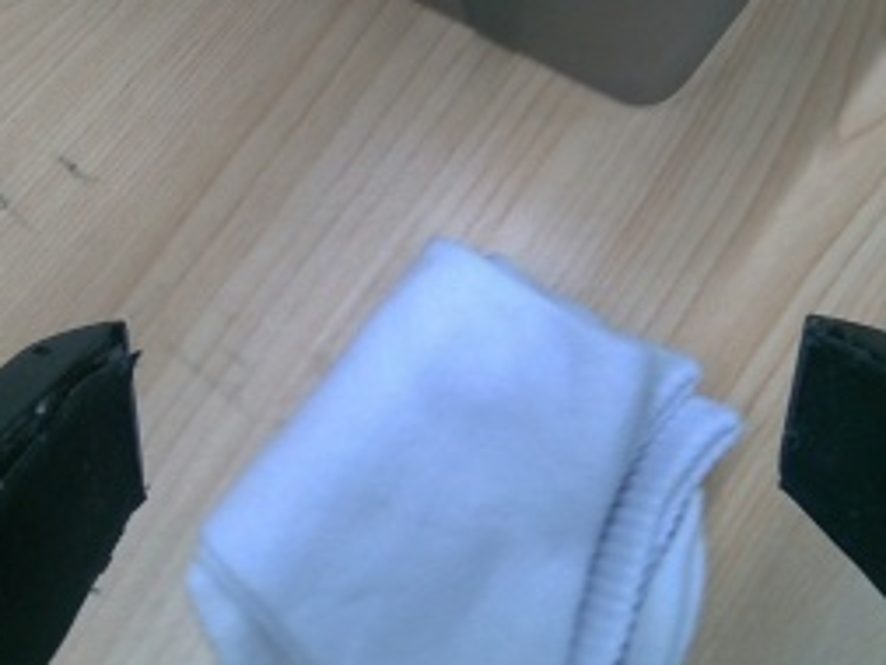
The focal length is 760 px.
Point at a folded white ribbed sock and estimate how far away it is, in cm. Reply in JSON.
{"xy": [464, 505], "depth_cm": 14.5}
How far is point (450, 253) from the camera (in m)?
0.164
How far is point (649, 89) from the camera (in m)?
0.182
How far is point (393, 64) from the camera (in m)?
0.209
